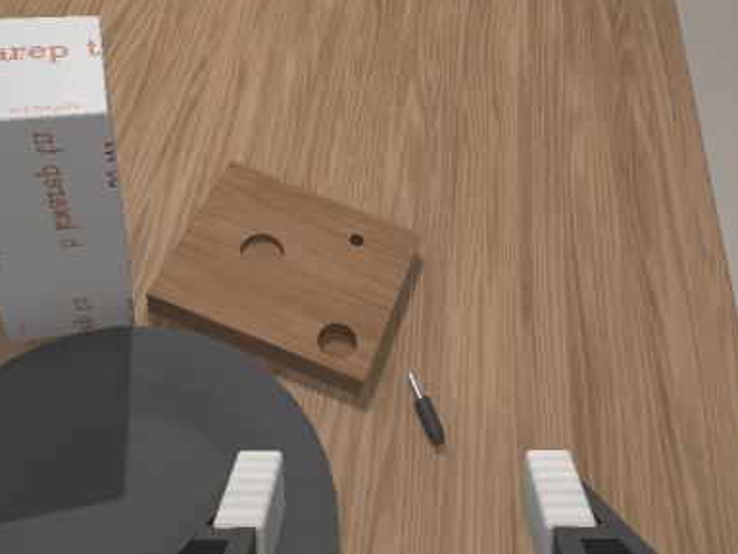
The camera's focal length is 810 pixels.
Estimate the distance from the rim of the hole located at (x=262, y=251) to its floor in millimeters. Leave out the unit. 7
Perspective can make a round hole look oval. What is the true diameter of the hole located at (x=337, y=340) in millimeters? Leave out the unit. 24
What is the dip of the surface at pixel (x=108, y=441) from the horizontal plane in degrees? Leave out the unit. 0
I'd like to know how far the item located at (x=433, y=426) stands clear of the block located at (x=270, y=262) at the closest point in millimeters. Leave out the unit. 22
